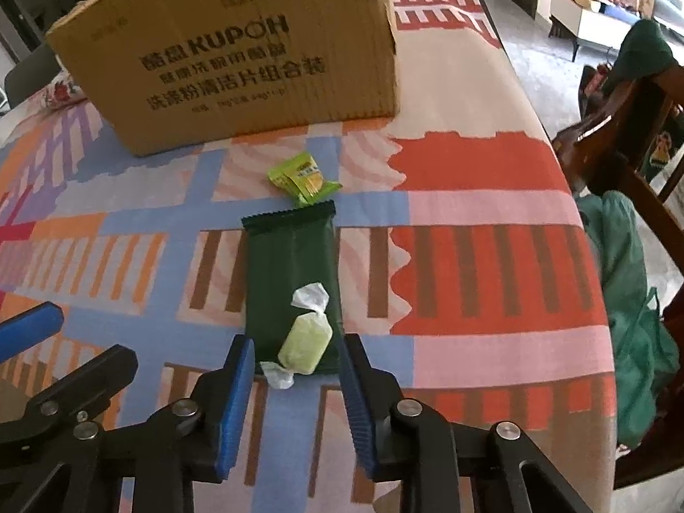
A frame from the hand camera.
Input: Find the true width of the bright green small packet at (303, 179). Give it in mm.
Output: about 26 mm
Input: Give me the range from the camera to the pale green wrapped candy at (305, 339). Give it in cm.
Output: about 14.0 cm
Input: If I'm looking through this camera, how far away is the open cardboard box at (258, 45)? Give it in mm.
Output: about 178 mm
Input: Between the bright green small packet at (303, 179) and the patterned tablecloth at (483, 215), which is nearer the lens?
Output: the patterned tablecloth
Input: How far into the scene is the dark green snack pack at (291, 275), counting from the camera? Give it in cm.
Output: about 16.6 cm
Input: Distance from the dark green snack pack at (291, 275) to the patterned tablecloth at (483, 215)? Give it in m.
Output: about 0.111 m
